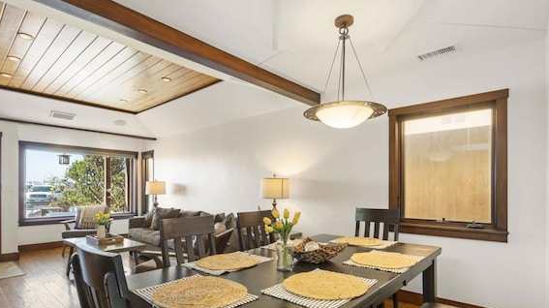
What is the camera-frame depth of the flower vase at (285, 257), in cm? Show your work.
Opposite edges: (281, 240), (284, 271)
Real size across the view ~ 18.3 cm
Apparent size = sqrt((284 - 281)**2 + (271 - 240)**2) = 31 px
Focal length ~ 290 px
Depth = focal length * real size / apparent size = 290 * 18.3 / 31 = 171.2 cm
